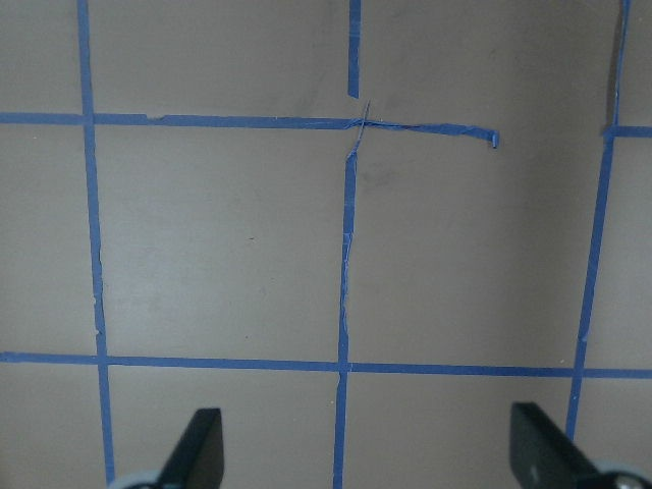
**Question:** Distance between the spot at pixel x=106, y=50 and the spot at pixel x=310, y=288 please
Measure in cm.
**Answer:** 29.0 cm.

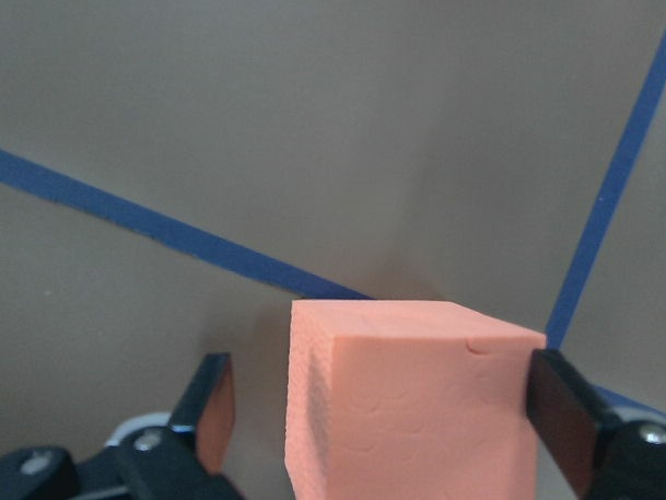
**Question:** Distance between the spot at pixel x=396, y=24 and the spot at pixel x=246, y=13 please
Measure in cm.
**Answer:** 6.0 cm.

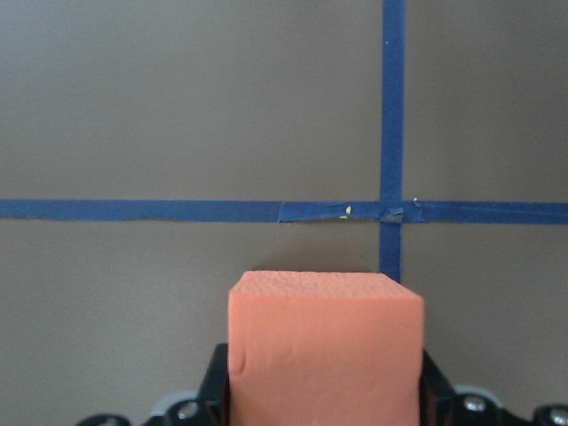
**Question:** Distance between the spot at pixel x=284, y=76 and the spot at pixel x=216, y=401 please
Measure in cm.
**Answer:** 14.1 cm.

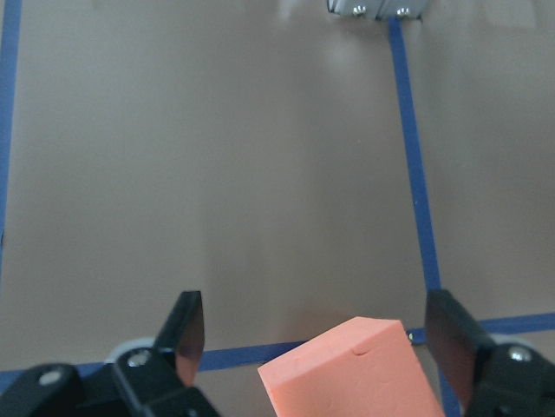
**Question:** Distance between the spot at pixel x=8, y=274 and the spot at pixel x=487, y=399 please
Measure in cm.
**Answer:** 22.6 cm.

